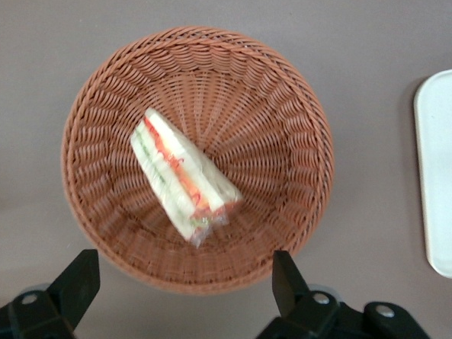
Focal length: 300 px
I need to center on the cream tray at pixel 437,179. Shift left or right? right
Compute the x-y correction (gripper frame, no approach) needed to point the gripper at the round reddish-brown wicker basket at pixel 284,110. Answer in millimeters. right 97mm, then up 78mm
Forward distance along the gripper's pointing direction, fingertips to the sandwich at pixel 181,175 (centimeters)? about 11.3cm
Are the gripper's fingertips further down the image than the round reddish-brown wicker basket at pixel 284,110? yep
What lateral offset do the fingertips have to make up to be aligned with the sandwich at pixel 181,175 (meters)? left 0.013m
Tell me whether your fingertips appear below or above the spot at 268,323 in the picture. above
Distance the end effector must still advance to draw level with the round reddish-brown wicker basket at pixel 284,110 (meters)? about 0.183m
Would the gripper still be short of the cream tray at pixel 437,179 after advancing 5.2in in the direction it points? yep
